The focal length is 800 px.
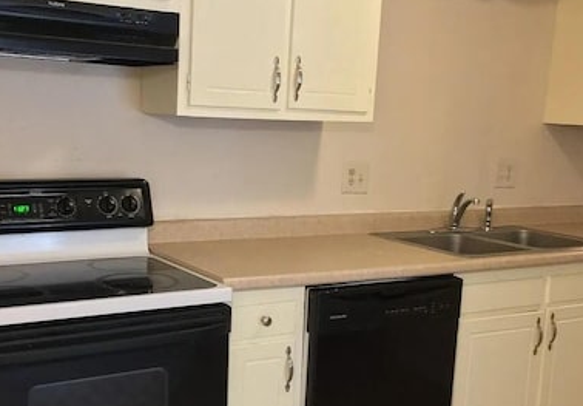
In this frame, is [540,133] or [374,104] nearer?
[374,104]

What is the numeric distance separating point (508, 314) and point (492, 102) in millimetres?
1101

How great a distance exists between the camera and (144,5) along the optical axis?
2.35 meters

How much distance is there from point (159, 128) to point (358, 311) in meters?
0.93

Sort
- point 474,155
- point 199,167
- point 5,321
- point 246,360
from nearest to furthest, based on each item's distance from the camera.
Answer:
point 5,321, point 246,360, point 199,167, point 474,155

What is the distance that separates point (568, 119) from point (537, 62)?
0.29m

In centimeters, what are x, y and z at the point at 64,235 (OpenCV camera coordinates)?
(-73, 10, 251)

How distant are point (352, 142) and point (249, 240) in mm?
610

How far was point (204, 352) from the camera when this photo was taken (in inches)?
86.7

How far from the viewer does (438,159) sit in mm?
3472

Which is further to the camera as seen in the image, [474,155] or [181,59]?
[474,155]

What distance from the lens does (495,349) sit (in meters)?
2.89

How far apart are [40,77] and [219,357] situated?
1.07m

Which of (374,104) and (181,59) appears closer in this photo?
(181,59)

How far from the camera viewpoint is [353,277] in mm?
2494

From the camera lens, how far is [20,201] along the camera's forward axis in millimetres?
2428

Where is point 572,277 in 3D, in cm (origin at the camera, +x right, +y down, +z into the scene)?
(106, 28, 307)

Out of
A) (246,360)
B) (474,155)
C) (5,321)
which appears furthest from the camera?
(474,155)

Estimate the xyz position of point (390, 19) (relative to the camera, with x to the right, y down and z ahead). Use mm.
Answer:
(394, -730, 3245)

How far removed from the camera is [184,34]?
2.44m

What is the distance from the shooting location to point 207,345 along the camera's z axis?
220cm

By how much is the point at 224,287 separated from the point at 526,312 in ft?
4.18

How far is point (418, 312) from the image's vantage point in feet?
8.67
